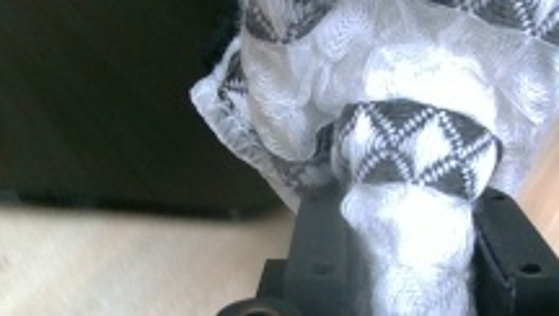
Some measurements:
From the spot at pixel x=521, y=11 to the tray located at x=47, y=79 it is nine centimetres.
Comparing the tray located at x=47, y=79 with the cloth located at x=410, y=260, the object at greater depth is the tray.
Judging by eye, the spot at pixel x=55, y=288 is fourteen centimetres from the camera.
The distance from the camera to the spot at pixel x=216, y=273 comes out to fifteen centimetres.
